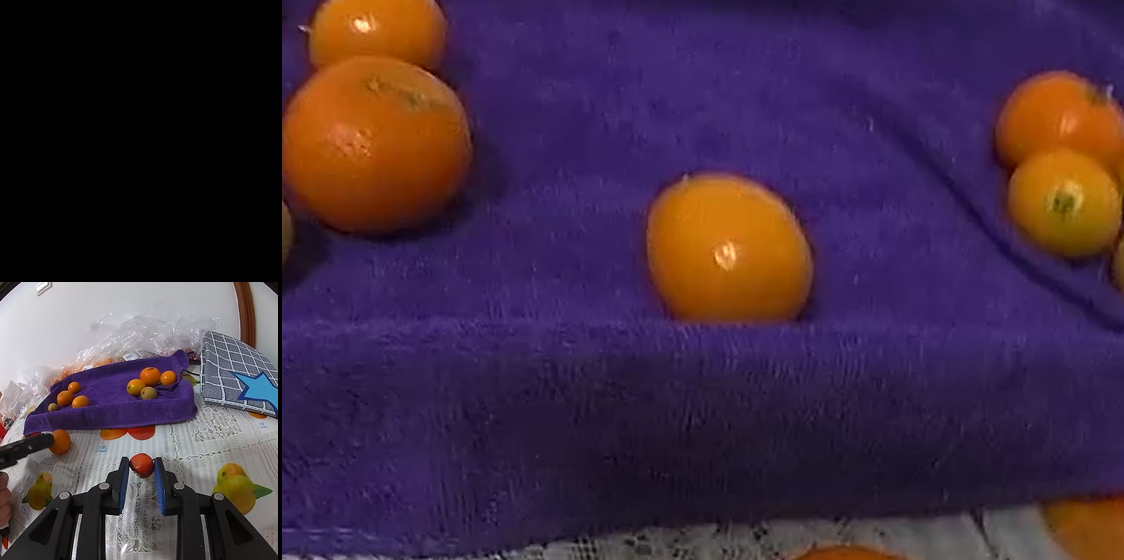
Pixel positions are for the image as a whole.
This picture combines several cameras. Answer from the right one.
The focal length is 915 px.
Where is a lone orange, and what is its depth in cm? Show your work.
Pixel: (726, 249)
Edges: (647, 249), (812, 249)
Size in the image = 812 - 647 = 165 px
Actual size: about 3.2 cm
Depth = focal length * actual size / size in the image = 915 * 3.2 / 165 = 17.7 cm
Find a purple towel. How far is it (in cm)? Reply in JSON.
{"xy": [572, 394], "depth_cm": 13.3}
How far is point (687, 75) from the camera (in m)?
0.263
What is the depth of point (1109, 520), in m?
0.196
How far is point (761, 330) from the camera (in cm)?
14.4
